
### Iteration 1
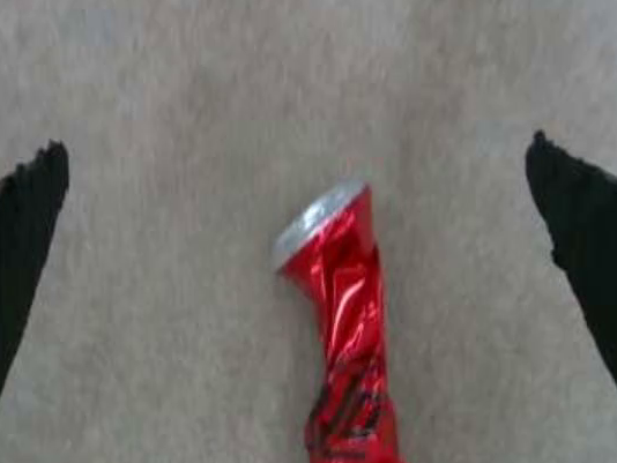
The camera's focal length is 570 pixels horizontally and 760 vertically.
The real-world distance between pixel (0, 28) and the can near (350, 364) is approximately 24 cm.
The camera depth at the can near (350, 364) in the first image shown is 25 cm.

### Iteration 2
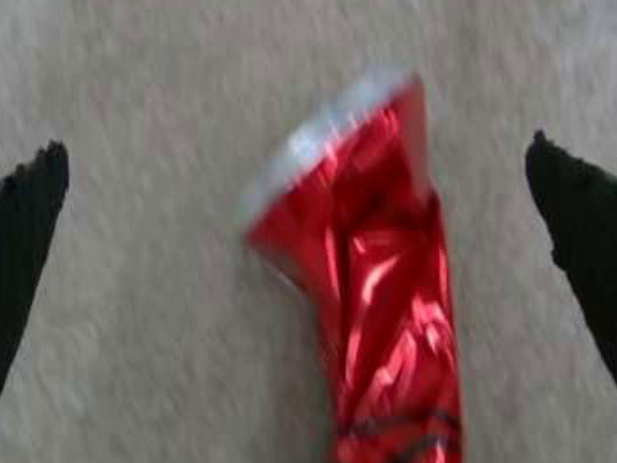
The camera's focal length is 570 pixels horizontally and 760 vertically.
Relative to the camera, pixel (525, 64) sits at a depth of 18 cm.

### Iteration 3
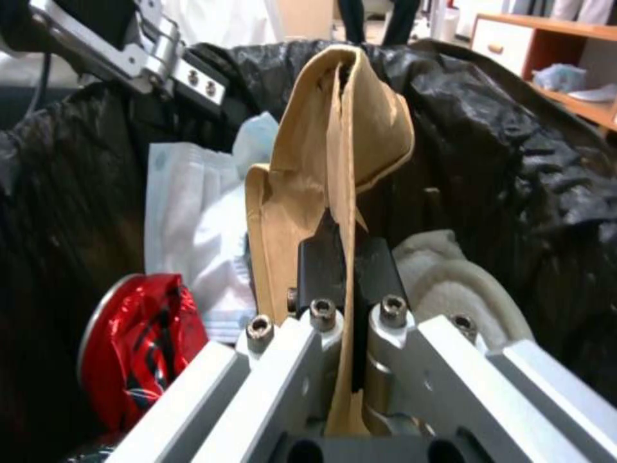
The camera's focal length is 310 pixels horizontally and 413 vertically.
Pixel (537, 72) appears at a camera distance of 158 cm.
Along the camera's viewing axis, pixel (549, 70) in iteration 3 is 151 cm out.
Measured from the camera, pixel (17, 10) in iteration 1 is 30 cm away.
